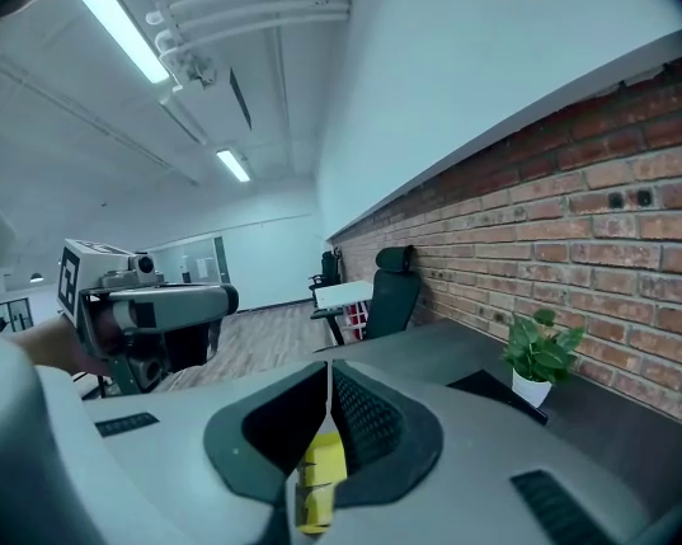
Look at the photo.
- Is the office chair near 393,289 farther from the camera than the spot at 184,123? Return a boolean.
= False
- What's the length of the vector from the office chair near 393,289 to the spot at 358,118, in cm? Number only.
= 114.3
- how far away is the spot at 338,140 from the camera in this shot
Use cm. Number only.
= 162.7
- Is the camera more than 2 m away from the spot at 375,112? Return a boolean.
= False
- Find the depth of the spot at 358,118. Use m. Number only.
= 1.074
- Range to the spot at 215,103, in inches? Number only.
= 48.0
